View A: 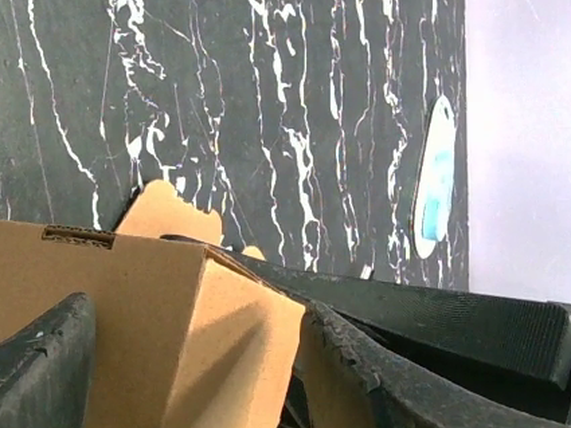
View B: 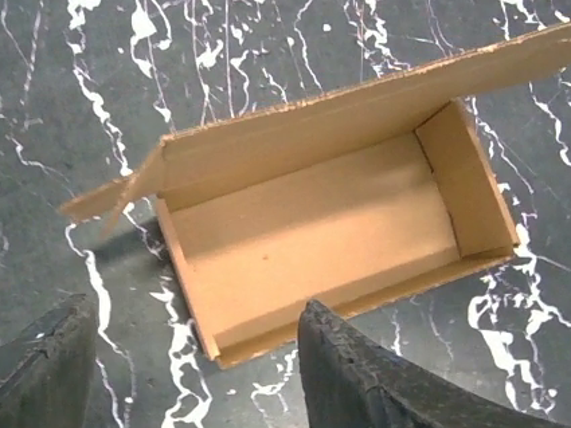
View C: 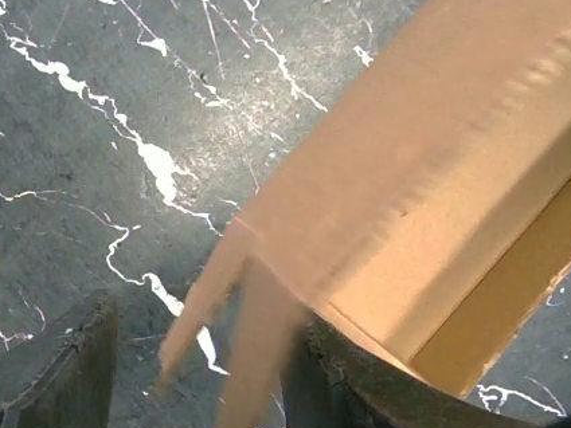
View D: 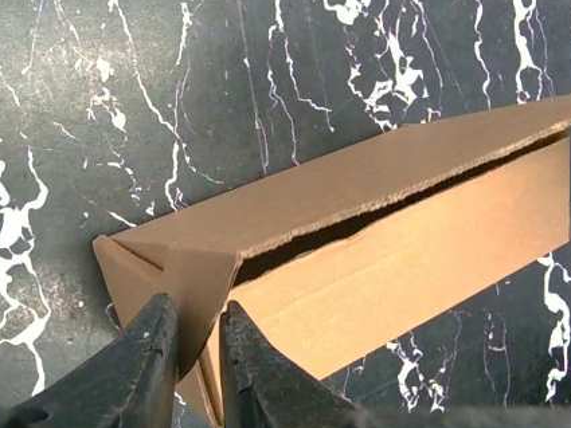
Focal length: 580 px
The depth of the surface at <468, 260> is twenty-two centimetres.
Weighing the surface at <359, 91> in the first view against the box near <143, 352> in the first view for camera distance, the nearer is the box near <143, 352> in the first view.
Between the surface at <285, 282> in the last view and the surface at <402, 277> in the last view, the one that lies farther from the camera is the surface at <402, 277> in the last view.
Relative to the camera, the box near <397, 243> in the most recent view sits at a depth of twenty centimetres.
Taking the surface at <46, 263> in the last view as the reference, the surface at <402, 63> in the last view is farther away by ten centimetres.
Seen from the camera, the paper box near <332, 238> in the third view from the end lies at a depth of thirty-seven centimetres.
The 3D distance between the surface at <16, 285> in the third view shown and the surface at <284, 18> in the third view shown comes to sixteen centimetres.
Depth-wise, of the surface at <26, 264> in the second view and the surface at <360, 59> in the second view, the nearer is the surface at <26, 264> in the second view.
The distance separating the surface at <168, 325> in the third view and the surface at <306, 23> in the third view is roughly fourteen centimetres.
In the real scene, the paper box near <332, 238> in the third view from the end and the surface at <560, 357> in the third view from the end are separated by sixteen centimetres, point to point.
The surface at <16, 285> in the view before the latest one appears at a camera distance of twenty-four centimetres.
